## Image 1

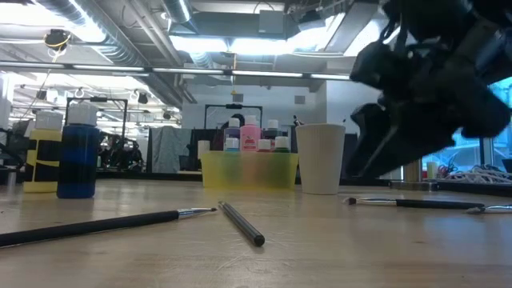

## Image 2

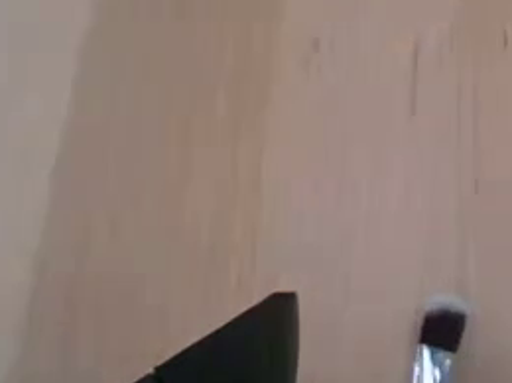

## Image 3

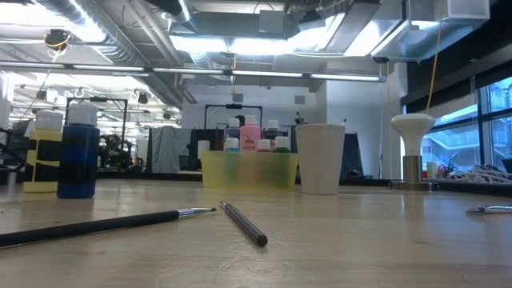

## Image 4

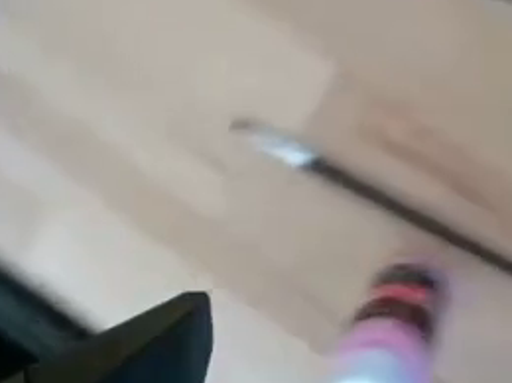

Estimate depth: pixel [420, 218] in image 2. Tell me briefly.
Roughly 146 millimetres from the viewpoint.
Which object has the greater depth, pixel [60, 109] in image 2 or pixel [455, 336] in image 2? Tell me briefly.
Farther: pixel [60, 109] in image 2
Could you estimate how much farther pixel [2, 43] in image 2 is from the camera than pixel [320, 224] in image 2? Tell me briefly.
28 millimetres farther.
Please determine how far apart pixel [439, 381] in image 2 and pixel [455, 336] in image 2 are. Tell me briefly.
About 10 millimetres.
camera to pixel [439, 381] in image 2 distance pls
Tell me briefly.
131 millimetres or so.
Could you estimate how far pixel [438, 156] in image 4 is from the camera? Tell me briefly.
I'd say 257 millimetres.
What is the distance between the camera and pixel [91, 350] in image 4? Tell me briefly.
It's roughly 85 millimetres from the lens.
